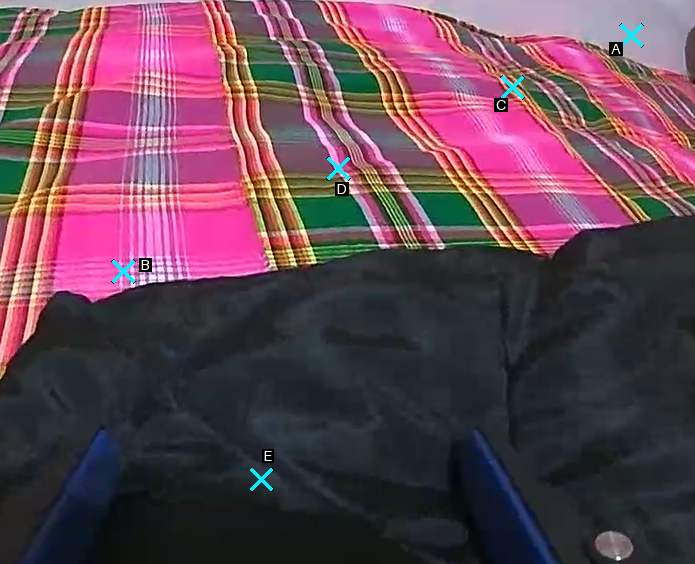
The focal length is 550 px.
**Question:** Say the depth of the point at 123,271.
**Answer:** around 0.235 m

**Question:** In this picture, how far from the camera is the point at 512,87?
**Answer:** around 0.514 m

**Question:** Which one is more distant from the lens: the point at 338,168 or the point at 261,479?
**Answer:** the point at 338,168

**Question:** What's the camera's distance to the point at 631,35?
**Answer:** around 0.742 m

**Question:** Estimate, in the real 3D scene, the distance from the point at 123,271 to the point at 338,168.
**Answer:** around 0.158 m

